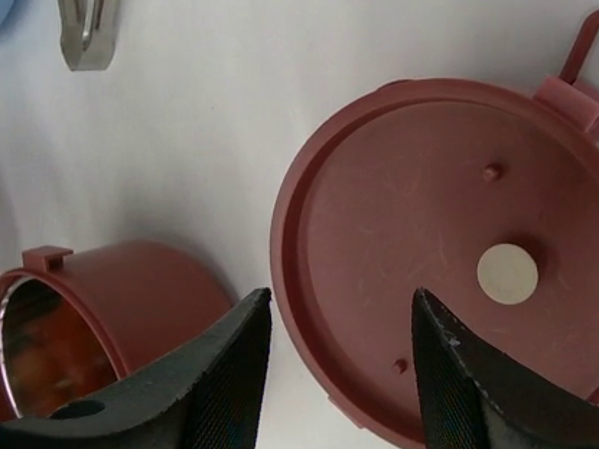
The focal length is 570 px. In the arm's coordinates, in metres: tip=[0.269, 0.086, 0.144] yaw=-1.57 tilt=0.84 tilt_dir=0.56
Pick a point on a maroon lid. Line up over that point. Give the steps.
Maroon lid: pixel (436, 176)
Where the gripper would land: (439, 243)
Gap right in the picture ≈ -0.002 m
Gap up in the picture ≈ 0.025 m
Picture right, in the arm's axes = (cos(yaw), sin(yaw)) = (cos(-1.57), sin(-1.57)) = (0.001, -1.000)
Picture up, in the arm's axes = (-sin(yaw), cos(yaw)) = (1.000, 0.001)
Move = gap right * picture right + gap up * picture up = -0.002 * (0.001, -1.000) + 0.025 * (1.000, 0.001) = (0.025, 0.002) m
Target = tip + move = (0.269, 0.086) + (0.025, 0.002) = (0.294, 0.088) m
Length of the move = sqrt(0.025^2 + 0.002^2) = 0.025 m
Lined up before moving (within 0.02 m)? 0.025 >= 0.02, so no
